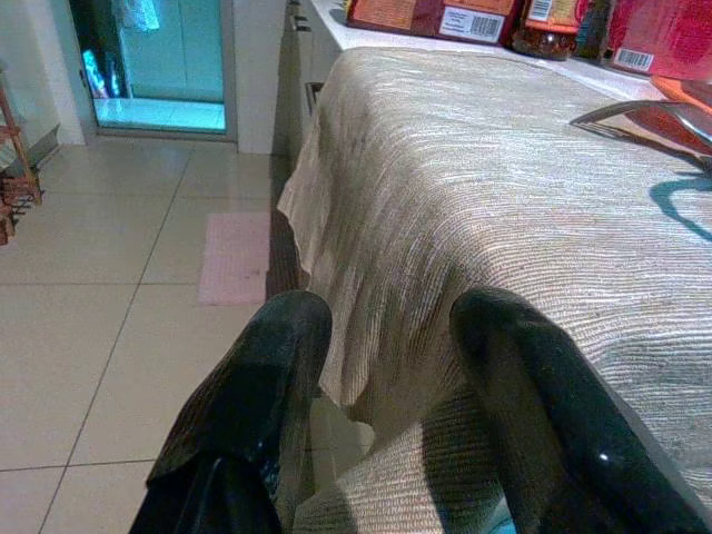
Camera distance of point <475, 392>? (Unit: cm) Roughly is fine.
About 9 cm
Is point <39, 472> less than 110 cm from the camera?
Yes
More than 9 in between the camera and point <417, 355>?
No
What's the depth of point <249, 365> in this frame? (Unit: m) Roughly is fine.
About 0.07 m
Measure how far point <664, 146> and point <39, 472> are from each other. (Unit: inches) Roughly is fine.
About 37 in
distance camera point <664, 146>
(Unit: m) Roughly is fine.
About 0.22 m
